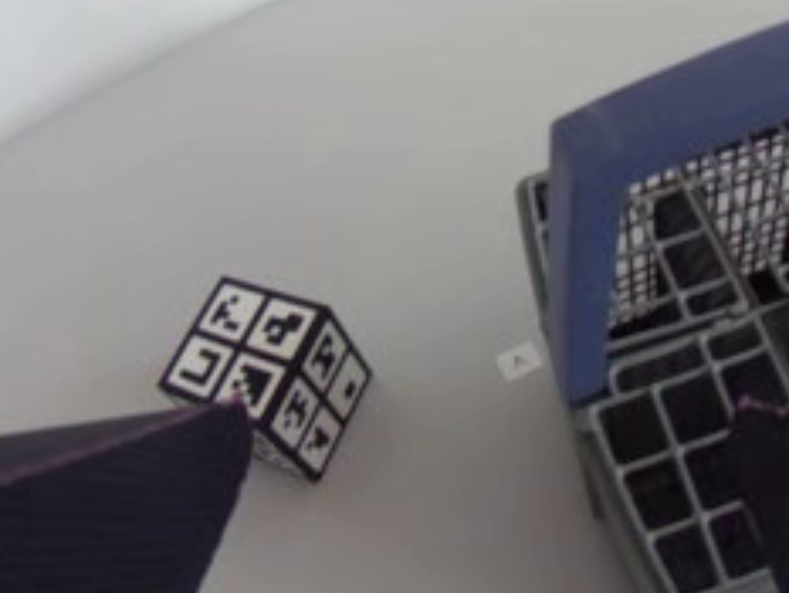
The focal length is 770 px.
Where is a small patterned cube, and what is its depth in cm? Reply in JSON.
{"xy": [269, 354], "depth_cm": 30.1}
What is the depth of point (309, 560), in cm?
30.4
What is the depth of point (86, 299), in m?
0.421
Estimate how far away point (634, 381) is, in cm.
20.5
